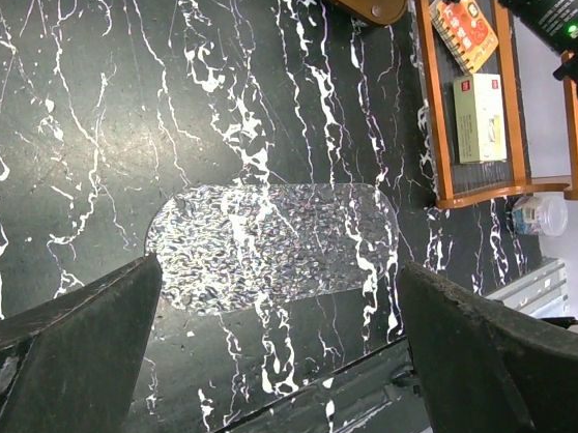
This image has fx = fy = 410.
Looking at the point at (416,393) and the point at (117,330), what sits nearer the lens is the point at (117,330).
The distance from the camera to the point at (488,74) is 0.571 m.
The image puts the point at (255,339) at a depth of 0.392 m.
From the viewpoint of this photo, the point at (103,368) is 0.102 m away.
From the point at (416,393) to the point at (255,339) it is 0.251 m.
